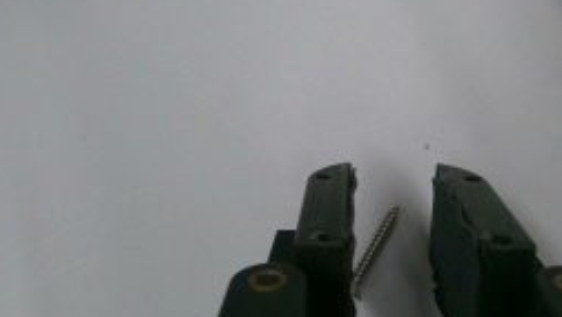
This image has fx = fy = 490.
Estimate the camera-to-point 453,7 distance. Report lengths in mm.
130
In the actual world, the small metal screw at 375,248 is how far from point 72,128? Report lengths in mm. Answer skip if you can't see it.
97
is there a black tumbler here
no
